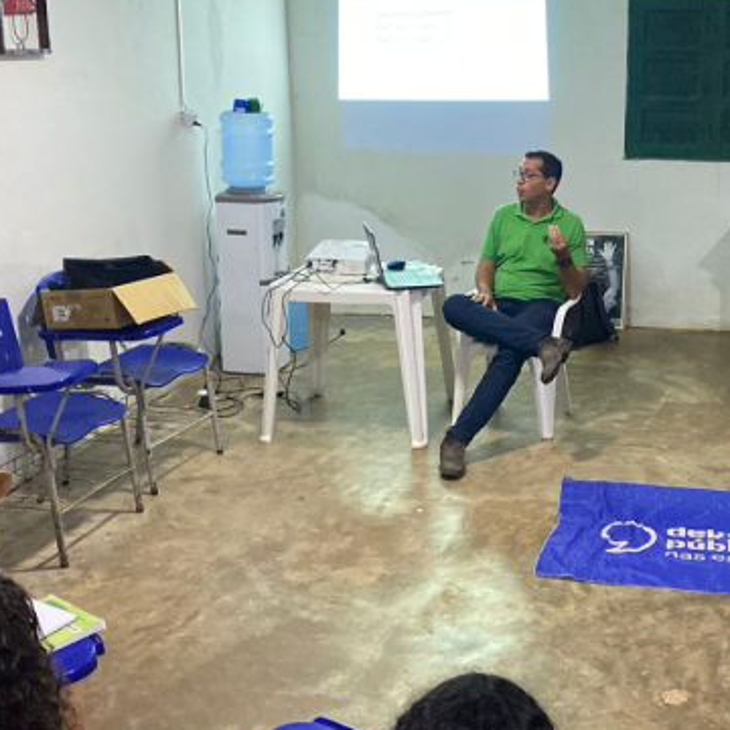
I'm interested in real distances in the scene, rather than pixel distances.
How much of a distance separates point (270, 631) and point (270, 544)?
64 centimetres

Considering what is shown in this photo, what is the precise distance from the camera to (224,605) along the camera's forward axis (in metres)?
3.76

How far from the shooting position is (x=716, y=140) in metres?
6.81

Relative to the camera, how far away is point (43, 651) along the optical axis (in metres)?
1.61

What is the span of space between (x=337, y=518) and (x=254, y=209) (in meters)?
2.16

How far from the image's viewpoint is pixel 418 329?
524 cm

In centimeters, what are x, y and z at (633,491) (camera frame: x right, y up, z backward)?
(106, -50, -455)

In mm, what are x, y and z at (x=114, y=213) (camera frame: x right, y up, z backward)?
(-1181, 714, -5411)

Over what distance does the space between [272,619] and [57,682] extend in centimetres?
207

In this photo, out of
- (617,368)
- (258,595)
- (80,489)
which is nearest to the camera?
(258,595)

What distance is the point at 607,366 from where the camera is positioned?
6.35 metres

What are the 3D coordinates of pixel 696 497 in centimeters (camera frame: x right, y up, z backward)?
(129, -52, -448)

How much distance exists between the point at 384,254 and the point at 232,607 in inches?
161

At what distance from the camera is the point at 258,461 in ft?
16.5

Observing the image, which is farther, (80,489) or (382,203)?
(382,203)

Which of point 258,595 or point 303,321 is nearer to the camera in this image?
point 258,595

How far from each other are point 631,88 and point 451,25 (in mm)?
1160

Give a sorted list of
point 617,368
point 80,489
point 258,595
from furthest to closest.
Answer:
1. point 617,368
2. point 80,489
3. point 258,595

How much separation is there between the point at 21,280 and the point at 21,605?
3.31 meters

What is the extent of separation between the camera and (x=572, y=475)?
476cm

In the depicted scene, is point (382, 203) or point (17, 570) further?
point (382, 203)

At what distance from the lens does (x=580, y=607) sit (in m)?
3.67

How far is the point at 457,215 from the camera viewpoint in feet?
23.9
